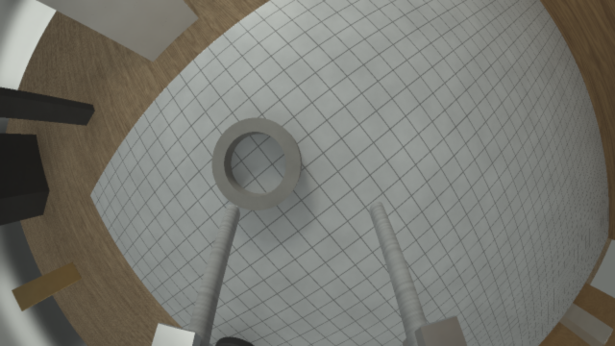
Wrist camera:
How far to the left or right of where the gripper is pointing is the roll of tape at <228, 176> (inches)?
Left 3.6 in

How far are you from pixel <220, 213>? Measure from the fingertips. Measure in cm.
Approximately 17.9 cm

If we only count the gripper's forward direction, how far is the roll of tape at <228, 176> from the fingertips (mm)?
Approximately 107 mm

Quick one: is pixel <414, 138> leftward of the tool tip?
No

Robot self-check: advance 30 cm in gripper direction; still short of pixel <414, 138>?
No

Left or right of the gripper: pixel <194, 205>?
Left

